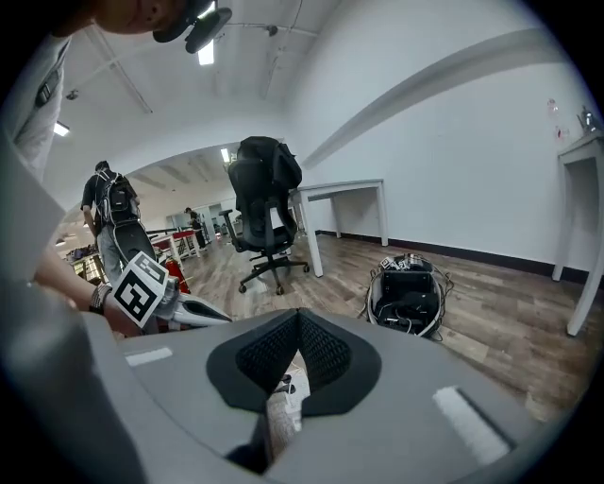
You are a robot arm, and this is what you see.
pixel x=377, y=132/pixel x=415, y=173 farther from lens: Pixel x=377, y=132
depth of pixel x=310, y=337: 0.080 metres
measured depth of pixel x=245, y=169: 0.896 metres
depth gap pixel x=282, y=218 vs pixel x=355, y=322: 1.061 metres
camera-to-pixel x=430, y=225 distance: 1.030 metres
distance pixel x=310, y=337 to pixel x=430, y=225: 1.528 metres
